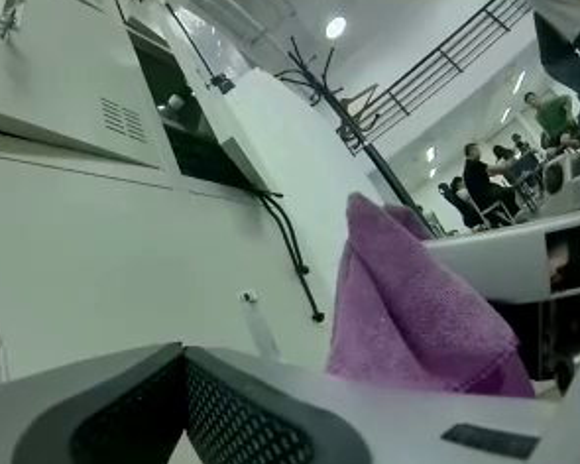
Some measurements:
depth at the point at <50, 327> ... 15.6 cm
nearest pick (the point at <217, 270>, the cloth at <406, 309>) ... the cloth at <406, 309>
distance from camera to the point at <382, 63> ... 518.8 cm
